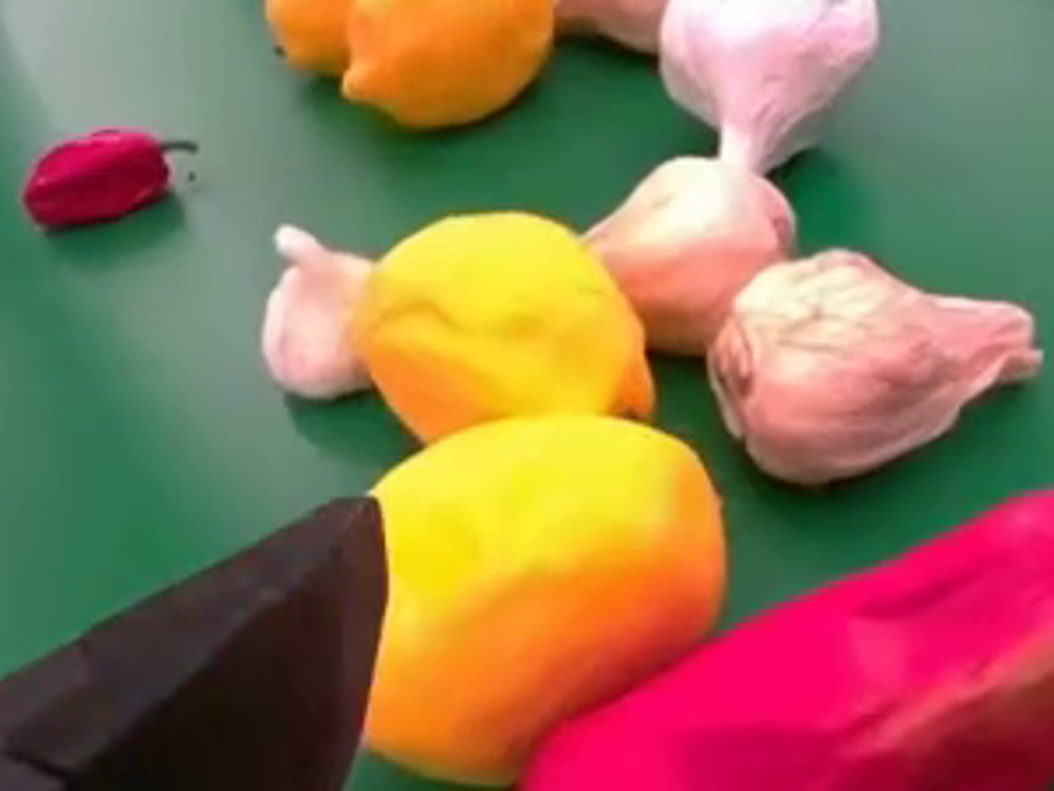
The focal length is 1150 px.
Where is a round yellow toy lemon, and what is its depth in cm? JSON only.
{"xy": [548, 516], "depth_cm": 17.0}
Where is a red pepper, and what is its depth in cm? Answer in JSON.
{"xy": [106, 173], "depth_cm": 32.8}
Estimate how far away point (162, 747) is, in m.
0.065
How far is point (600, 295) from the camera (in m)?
0.219
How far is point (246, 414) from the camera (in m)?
0.266
